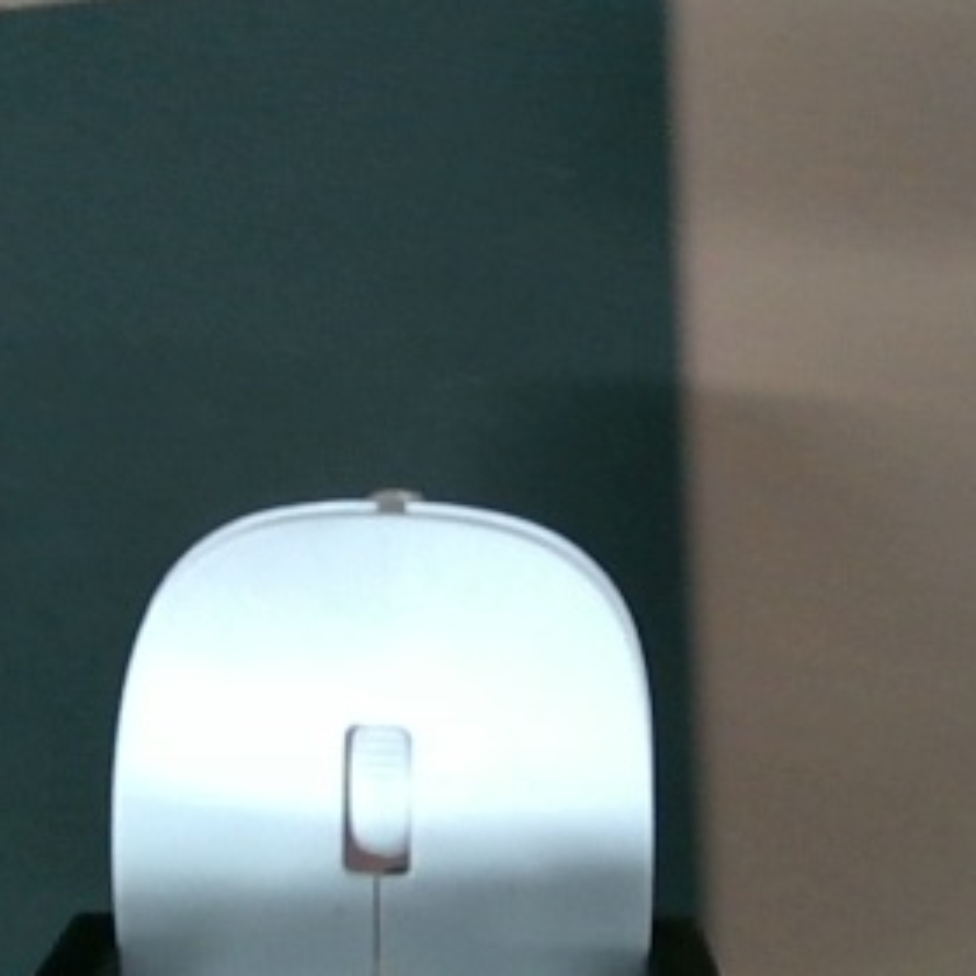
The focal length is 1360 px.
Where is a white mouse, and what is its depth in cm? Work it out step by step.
Location: (381, 730)
Opposite edges: (116, 909), (650, 909)
Apparent span = 650 − 116 = 534 px
Physical span ≈ 5.5 cm
Depth = focal length × physical span / apparent span = 1360 × 5.5 / 534 = 14.0 cm
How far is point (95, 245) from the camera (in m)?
0.223
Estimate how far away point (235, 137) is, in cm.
21.5
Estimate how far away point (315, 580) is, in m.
0.131
